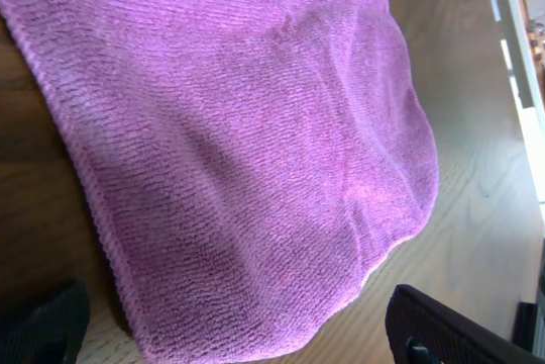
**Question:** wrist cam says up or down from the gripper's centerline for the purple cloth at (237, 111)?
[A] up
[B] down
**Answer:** [A]

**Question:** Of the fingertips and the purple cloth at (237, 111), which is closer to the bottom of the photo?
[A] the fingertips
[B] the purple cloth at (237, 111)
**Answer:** [A]

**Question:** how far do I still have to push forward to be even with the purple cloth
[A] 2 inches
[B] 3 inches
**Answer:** [B]

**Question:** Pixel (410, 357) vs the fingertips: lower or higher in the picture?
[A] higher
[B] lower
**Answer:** [B]

